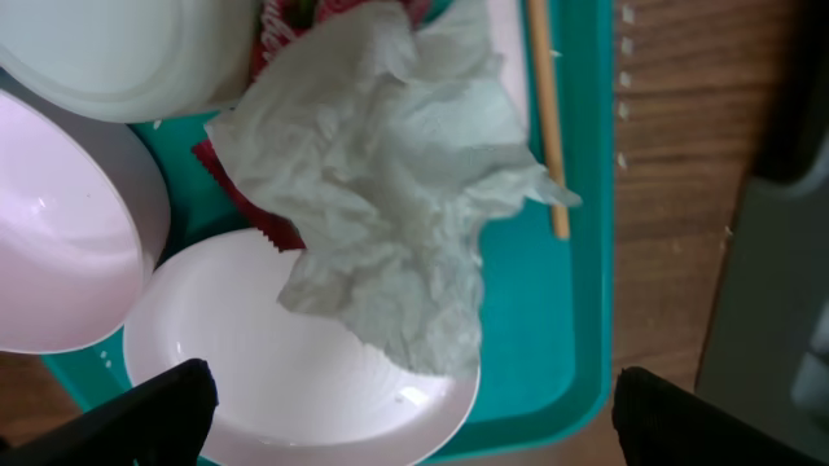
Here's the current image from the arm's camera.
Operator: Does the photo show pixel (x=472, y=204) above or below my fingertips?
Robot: above
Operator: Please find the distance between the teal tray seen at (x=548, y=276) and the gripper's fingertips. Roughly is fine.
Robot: 15 cm
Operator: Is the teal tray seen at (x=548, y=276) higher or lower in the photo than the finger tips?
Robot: higher
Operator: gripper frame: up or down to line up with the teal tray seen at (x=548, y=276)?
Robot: down
